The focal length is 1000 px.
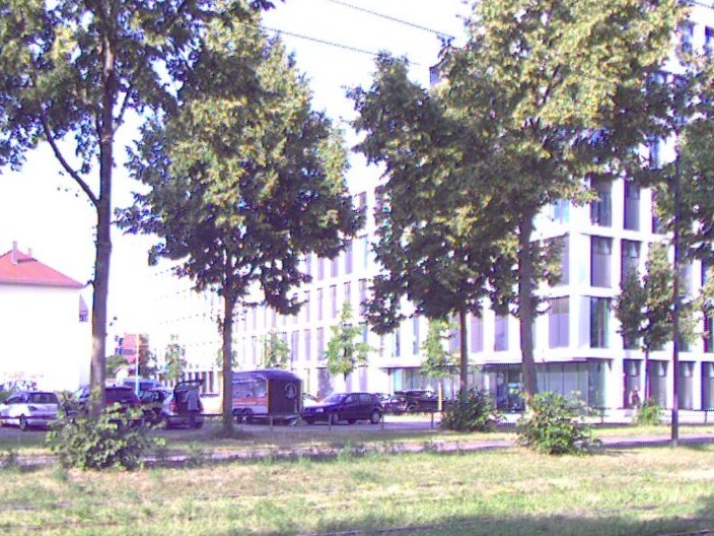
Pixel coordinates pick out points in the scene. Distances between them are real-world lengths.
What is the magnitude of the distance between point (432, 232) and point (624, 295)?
11805 millimetres

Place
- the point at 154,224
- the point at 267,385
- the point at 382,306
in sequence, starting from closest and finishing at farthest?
the point at 154,224
the point at 382,306
the point at 267,385

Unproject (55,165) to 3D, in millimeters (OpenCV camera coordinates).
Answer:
(-4429, -1486, 14441)

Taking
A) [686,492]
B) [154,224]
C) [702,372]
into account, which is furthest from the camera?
[702,372]

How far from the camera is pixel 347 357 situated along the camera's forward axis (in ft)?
240

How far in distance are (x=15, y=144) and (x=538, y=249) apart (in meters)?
25.0

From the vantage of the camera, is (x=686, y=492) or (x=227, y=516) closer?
(x=227, y=516)

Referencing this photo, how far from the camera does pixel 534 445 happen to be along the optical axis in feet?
66.8

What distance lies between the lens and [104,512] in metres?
9.87

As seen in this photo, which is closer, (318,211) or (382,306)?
(318,211)

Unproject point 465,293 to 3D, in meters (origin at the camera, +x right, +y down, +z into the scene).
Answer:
(3.52, 0.89, 35.92)

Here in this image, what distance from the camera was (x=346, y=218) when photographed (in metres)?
30.8

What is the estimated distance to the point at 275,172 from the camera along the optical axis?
1130 inches

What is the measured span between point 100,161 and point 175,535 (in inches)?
309

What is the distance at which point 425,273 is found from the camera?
37309 mm

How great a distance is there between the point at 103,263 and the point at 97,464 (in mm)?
2992

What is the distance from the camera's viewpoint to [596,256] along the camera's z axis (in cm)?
6344

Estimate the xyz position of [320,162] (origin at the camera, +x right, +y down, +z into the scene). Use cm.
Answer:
(-109, -282, 2878)

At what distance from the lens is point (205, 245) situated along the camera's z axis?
2887 cm

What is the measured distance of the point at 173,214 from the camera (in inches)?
1082

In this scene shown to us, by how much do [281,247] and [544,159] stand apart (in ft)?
39.5

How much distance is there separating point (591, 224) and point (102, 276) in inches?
1999

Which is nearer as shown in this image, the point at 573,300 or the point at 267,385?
the point at 267,385
